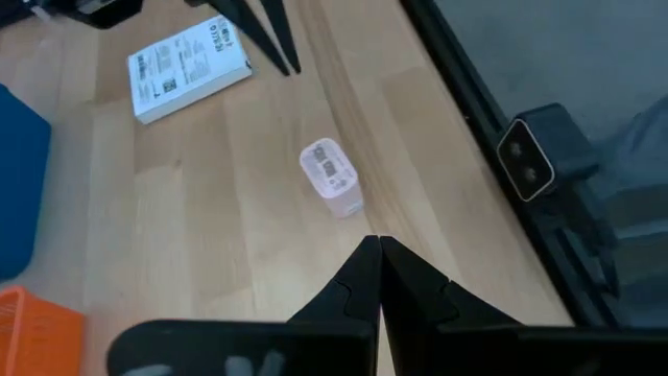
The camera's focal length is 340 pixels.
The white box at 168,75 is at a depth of 326 mm.
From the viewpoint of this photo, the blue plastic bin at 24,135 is 316 mm away.
